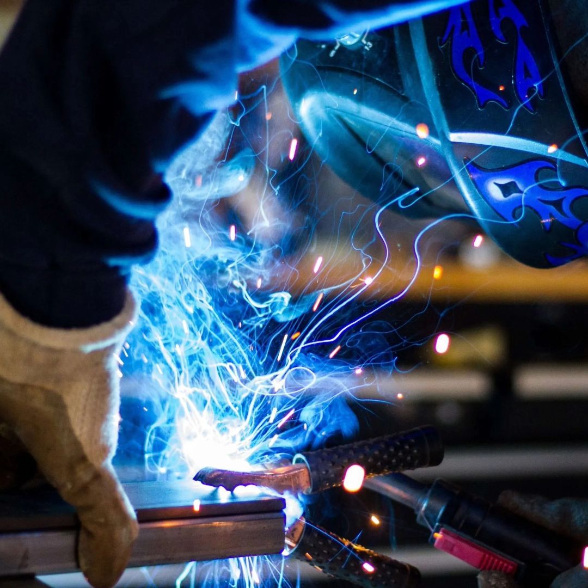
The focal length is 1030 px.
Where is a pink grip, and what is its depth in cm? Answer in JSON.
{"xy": [472, 552], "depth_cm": 69.3}
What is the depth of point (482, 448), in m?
0.780
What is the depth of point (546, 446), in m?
0.793
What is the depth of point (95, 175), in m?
0.465
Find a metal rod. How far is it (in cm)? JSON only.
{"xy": [398, 489], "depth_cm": 71.5}
